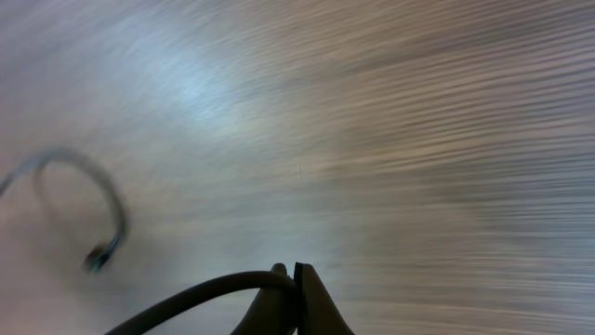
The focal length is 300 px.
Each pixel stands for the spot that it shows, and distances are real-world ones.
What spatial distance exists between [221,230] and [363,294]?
99mm

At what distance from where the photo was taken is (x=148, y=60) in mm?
176

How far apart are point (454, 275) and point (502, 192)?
0.174 feet

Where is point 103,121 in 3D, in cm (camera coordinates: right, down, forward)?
(-12.8, -3.1, 20.1)

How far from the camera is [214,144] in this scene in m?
0.181

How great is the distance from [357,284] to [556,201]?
0.109 meters

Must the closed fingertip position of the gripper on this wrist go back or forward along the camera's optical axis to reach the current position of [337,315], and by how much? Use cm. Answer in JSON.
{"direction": "back", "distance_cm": 3.3}

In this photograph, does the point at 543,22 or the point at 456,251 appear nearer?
the point at 543,22

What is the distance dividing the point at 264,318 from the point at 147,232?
19.4cm

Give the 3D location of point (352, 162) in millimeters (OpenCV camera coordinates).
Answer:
(31, -2, 159)

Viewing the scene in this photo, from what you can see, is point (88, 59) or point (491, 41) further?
point (88, 59)

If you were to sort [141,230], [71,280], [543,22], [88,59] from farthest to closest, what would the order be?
1. [71,280]
2. [141,230]
3. [88,59]
4. [543,22]

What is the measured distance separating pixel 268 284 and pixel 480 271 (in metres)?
0.135

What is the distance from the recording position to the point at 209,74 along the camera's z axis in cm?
16.7

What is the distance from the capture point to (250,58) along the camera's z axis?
6.18 inches

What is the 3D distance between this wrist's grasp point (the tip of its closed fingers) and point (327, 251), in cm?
9.1

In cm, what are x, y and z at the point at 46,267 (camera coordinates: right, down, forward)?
(-23.3, 9.5, 28.1)

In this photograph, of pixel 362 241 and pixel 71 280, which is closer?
pixel 362 241

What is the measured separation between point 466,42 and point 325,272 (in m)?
0.143

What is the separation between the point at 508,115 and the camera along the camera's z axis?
13.1 cm

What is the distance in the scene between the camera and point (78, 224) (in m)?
0.246

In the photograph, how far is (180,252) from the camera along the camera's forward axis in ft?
0.721

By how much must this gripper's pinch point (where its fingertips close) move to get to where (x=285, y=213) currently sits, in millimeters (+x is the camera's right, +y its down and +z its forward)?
(-5, -7, 87)

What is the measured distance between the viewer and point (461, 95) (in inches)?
5.27

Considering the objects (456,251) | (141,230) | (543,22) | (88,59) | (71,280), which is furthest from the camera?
(71,280)

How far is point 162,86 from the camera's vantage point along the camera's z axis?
0.586 ft

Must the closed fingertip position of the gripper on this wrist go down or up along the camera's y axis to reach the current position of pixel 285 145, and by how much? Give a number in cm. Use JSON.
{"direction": "up", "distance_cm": 4.7}
